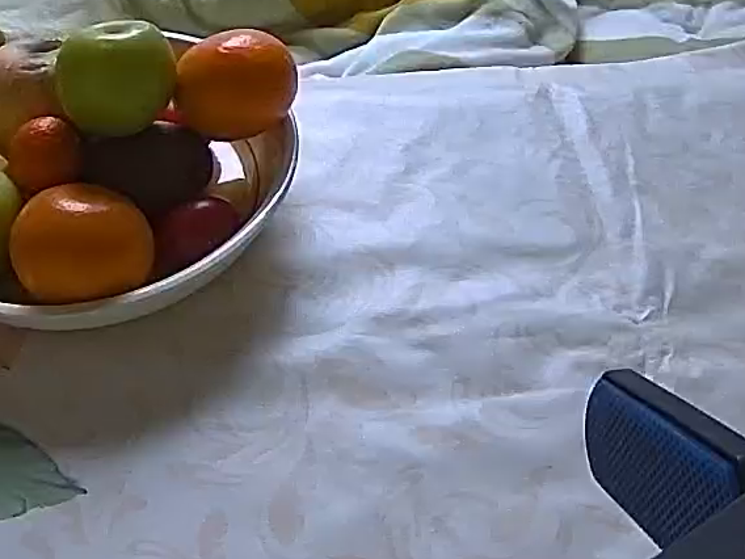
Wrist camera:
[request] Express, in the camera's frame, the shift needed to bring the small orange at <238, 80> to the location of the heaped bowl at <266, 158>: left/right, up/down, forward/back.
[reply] 0.012 metres to the right, then 0.033 metres down, then 0.027 metres forward
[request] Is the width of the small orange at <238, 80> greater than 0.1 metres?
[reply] no
